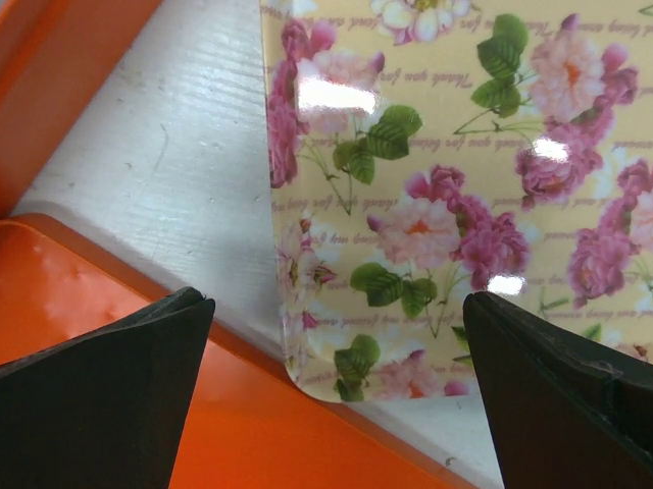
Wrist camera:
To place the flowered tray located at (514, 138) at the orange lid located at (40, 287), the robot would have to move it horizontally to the left in the image.
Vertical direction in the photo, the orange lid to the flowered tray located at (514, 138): up.
